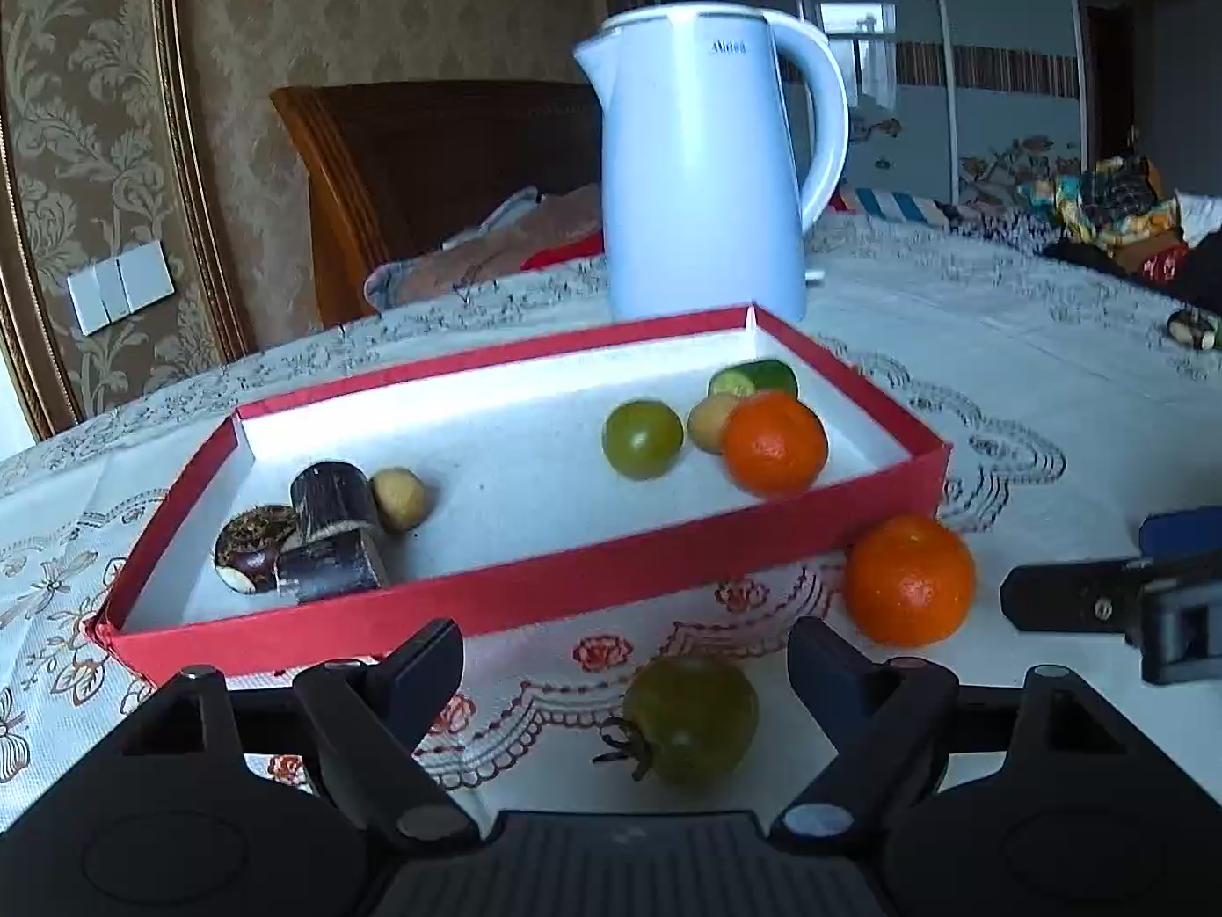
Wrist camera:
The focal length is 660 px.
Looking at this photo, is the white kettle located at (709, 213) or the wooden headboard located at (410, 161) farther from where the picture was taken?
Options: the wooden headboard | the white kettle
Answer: the wooden headboard
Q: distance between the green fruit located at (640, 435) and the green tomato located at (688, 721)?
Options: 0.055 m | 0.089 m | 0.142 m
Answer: 0.142 m
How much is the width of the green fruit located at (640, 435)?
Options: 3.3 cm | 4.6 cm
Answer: 3.3 cm
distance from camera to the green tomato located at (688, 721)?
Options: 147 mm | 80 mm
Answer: 147 mm
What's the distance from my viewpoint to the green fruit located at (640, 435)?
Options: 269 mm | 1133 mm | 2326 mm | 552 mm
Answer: 269 mm
